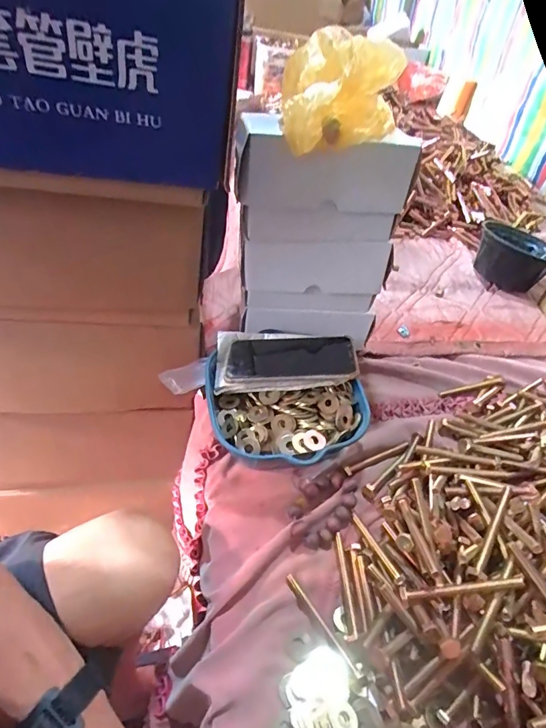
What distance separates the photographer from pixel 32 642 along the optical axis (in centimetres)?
32.2

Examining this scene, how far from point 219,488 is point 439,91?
1.817 meters

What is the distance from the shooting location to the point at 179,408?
0.679 m

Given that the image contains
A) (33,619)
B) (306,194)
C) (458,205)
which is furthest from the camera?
(458,205)

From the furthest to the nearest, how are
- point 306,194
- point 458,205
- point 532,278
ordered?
point 458,205 > point 532,278 > point 306,194

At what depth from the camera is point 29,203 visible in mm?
371

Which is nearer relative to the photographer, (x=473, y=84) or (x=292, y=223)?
(x=292, y=223)

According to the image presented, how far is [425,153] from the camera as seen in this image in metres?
1.019

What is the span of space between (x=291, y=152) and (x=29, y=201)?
0.236 metres

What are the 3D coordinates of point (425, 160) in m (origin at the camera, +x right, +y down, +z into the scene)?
(0.359, -0.479, 1.007)

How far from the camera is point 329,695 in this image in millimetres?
367

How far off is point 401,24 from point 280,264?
230.9 cm

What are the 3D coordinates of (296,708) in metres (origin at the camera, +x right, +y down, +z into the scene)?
(0.020, 0.291, 0.362)

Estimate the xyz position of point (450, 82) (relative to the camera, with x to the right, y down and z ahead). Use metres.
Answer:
(0.668, -1.058, 1.611)

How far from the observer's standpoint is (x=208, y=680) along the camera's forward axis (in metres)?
0.374

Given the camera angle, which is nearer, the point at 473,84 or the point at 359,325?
the point at 359,325

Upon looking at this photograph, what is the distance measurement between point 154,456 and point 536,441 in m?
0.587

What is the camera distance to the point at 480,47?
1511 mm

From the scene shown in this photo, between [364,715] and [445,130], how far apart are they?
4.041ft

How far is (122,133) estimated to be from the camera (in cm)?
37.9

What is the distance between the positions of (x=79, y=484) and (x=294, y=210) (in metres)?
0.599

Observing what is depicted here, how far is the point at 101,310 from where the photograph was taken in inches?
19.99

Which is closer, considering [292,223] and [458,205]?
[292,223]
